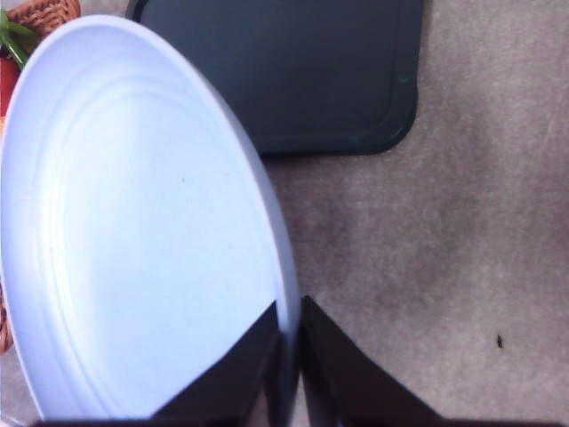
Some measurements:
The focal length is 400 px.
far object point (363, 117) vs point (537, 210)	Point (363, 117)
Euclidean point (491, 96)–point (308, 155)	10.2 cm
viewer distance to point (491, 96)	20.2 cm
distance from camera to point (339, 226)	23.1 cm
point (541, 171) depth	18.5 cm
point (308, 155) z distance from camera	24.7 cm
range to point (419, 385)	19.5 cm
point (419, 385) to point (537, 210) straight line	9.9 cm
